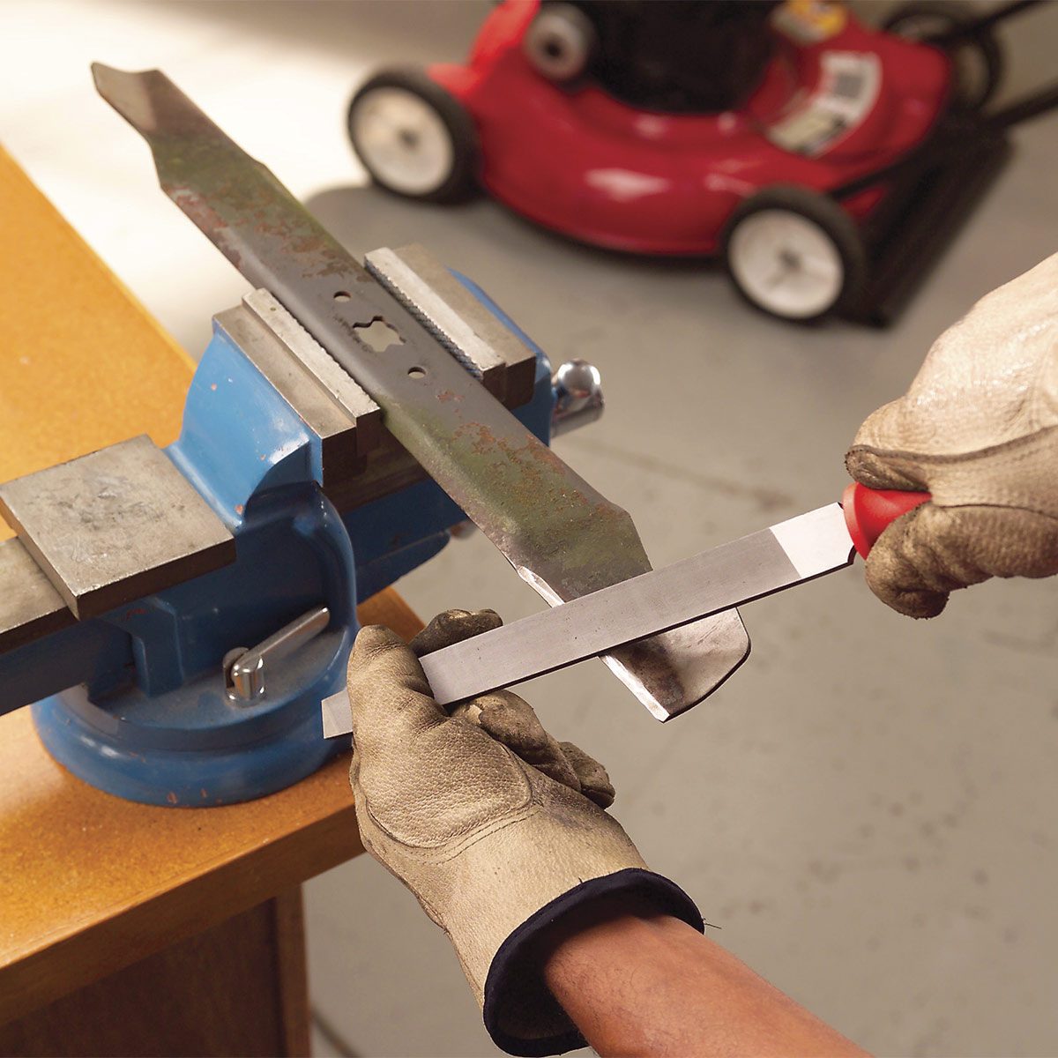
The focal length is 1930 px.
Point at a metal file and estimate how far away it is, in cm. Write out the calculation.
Position in the image: (630, 609)
Edges: (326, 719), (846, 533)
Span in the image = √((846 − 326)² + (719 − 533)²) = 552 px
Actual span ≈ 24.1 cm
Distance from the camera = focal length × actual span / span in the image = 1930 × 24.1 / 552 = 84.3 cm
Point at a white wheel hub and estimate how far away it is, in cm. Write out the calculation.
Position in the image: (786, 264)
Edges: (736, 226), (836, 301)
Span in the image = √((836 − 736)² + (301 − 226)²) = 125 px
Actual span ≈ 13.3 cm
Distance from the camera = focal length × actual span / span in the image = 1930 × 13.3 / 125 = 205.4 cm
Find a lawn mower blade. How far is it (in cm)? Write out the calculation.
Position in the image: (420, 391)
Edges: (97, 63), (711, 688)
Span in the image = √((711 − 97)² + (688 − 63)²) = 876 px
Actual span ≈ 41.8 cm
Distance from the camera = focal length × actual span / span in the image = 1930 × 41.8 / 876 = 92.1 cm
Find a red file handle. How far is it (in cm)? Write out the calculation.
Position in the image: (875, 511)
Edges: (845, 525), (927, 492)
Span in the image = √((927 − 845)² + (525 − 492)²) = 88 px
Actual span ≈ 3.8 cm
Distance from the camera = focal length × actual span / span in the image = 1930 × 3.8 / 88 = 83.3 cm
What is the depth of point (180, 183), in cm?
100.7
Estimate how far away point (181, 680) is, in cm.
96.3
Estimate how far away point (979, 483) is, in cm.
78.2
